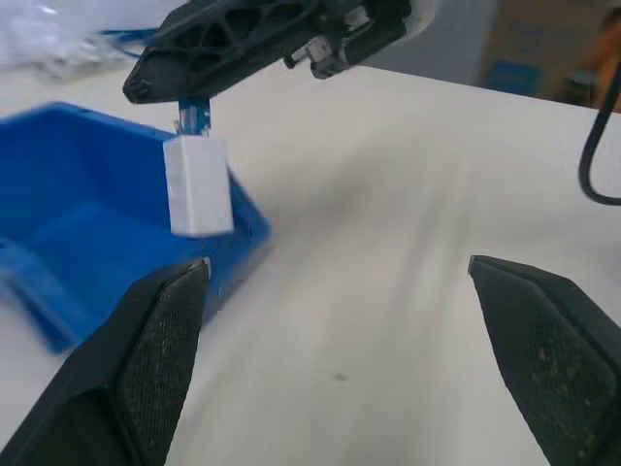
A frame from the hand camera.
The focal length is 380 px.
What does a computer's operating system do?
It manages the computer's hardware and lets other programs run.
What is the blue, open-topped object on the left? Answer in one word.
Bin
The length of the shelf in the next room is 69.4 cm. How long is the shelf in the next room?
69.4 cm
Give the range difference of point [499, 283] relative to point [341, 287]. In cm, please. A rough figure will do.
-16
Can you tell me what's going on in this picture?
A dark robotic arm with a suction-like tip holds a small white block near a blue bin on a pale table, with two dark gripper fingers in the foreground.
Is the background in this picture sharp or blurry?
Blurry
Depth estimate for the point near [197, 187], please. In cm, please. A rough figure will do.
14
